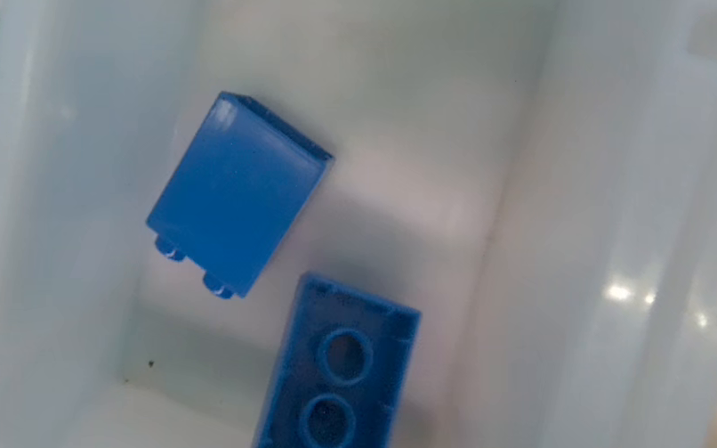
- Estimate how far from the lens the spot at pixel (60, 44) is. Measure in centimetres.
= 10.3
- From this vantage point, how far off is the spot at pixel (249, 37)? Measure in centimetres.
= 17.2
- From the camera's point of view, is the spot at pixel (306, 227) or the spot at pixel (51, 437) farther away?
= spot at pixel (306, 227)
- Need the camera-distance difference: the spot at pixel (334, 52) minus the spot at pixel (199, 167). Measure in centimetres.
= 2.6
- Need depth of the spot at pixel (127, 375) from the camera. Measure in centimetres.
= 18.9
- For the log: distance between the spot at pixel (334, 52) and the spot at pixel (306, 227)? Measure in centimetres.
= 4.9
